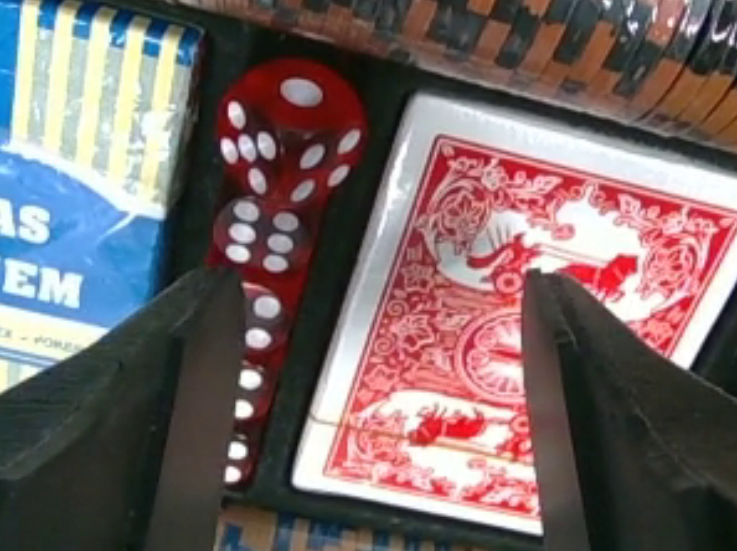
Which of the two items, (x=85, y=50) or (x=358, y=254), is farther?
(x=358, y=254)

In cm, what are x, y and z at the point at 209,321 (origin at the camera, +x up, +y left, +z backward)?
(-0.5, 2.0, -12.4)

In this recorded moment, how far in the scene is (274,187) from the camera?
0.509ft

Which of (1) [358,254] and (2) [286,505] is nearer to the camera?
(1) [358,254]

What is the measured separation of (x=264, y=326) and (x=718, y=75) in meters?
0.09

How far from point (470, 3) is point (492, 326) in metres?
0.07

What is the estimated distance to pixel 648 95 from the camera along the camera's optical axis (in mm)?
128

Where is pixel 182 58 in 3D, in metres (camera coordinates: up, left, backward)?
(0.033, 0.028, -0.145)

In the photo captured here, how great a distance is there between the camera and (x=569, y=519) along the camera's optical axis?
0.10 meters

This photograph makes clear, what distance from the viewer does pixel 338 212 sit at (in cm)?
16.5

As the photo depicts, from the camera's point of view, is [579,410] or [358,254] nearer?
[579,410]

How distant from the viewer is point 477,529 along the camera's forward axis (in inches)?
8.17

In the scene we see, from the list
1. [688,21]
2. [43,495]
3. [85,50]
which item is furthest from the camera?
[85,50]

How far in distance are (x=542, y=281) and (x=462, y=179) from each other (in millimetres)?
32

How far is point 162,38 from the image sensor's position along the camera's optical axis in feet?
0.47

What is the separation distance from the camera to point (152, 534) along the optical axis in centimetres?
10.1

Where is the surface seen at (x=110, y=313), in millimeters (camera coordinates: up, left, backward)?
(-6, 45, -174)

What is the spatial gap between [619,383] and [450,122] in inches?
2.69

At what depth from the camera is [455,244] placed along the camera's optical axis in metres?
0.17

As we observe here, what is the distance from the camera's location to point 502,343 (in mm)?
178

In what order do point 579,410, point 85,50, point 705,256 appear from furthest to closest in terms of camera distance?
point 705,256 > point 85,50 > point 579,410

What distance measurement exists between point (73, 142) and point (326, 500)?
0.09 metres
